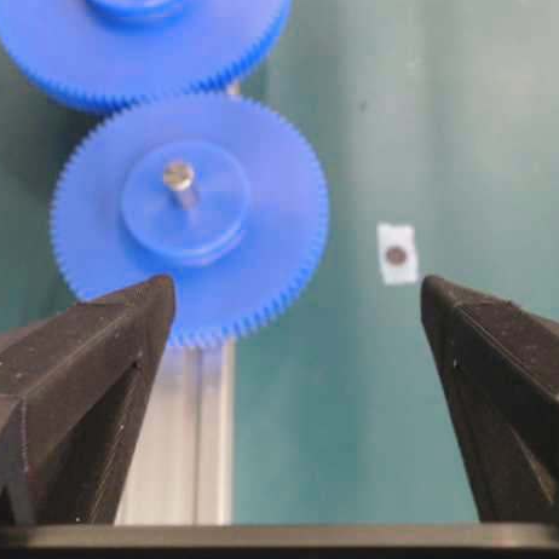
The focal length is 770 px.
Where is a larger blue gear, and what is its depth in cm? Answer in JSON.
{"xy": [138, 33], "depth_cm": 38.0}
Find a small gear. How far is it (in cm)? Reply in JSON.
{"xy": [190, 215], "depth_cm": 32.9}
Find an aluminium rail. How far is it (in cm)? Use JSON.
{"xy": [186, 451], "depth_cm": 34.5}
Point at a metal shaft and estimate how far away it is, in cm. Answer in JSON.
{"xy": [178, 176], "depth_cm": 31.6}
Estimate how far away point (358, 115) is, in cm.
42.1
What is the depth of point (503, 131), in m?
0.416
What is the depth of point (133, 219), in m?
0.329
